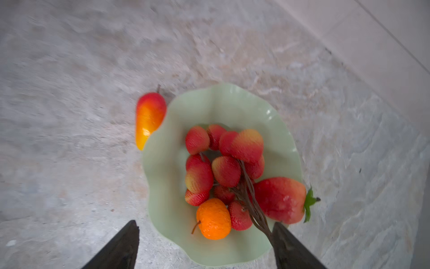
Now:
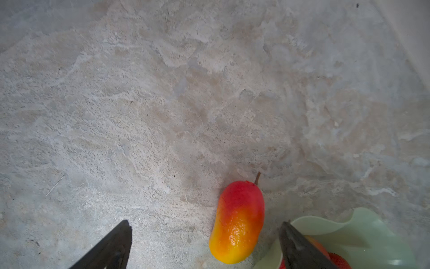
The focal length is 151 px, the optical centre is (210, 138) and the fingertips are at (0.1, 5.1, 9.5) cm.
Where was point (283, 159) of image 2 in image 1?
[186, 81]
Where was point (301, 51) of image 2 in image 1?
[181, 6]
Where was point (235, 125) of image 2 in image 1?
[142, 64]
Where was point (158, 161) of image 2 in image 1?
[86, 99]
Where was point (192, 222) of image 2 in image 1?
[124, 138]
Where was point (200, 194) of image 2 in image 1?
[125, 117]
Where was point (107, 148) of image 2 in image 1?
[42, 97]
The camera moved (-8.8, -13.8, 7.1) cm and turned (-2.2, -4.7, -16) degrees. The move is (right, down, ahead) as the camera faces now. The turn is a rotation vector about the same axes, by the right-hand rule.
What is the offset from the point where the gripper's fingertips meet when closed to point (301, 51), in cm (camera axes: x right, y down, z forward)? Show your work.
Same point in image 1: (181, 6)
Lens distortion: small
Corrected for the turn = (181, 6) rotated by (2.2, 4.7, 16) degrees = (232, -5)
Parallax in x = 232 - 301 = -69 px
Pixels from centre = 232 - 210 = 22 px
Depth = (focal length * move right - pixels from centre * move ahead) / parallax = (151 * (-8.8) - 22 * 7.1) / (-69) = (-1328.8 - 156.2) / (-69) = -1485 / (-69) = 21.5 cm
Right of the camera ~ 13.0 cm
Down from the camera ~ -11.5 cm
From the fingertips = (right, down, depth) - fingertips = (13.0, -11.5, 21.5) - (0.1, 5.1, 9.5) = (12.9, -16.6, 12.0) cm
Between the fingers? no
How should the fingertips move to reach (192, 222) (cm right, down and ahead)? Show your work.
Same point in image 1: (124, 138)
Lens distortion: small
Corrected for the turn = (124, 138) rotated by (2.2, 4.7, 16) degrees = (143, 111)
Parallax in y = 111 - 222 = -111 px
Pixels from centre = 111 - 138 = -27 px
Depth = (focal length * move down - pixels from centre * move ahead) / parallax = (151 * (-13.8) - (-27) * 7.1) / (-111) = (-2083.8 - (-191.7)) / (-111) = -1892.1 / (-111) = 17.0 cm
Right of the camera ~ -2.0 cm
Down from the camera ~ 8.8 cm
From the fingertips = (right, down, depth) - fingertips = (-2.0, 8.8, 17.0) - (0.1, 5.1, 9.5) = (-2.1, 3.7, 7.5) cm
Between the fingers? no
